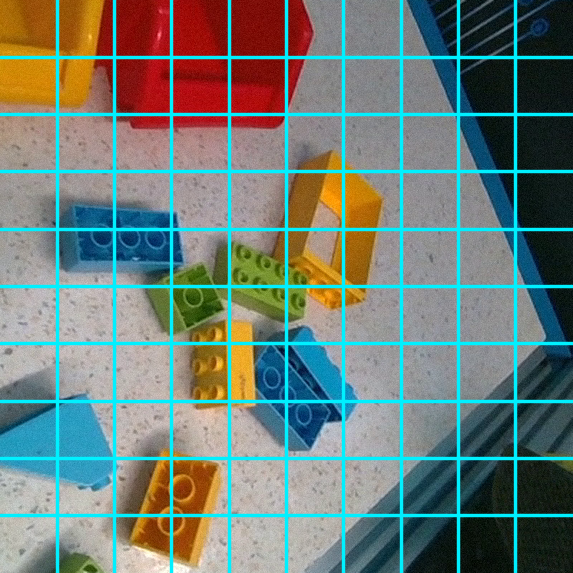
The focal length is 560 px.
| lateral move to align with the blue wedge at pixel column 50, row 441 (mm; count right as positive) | -81 |
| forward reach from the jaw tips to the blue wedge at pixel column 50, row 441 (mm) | 113 |
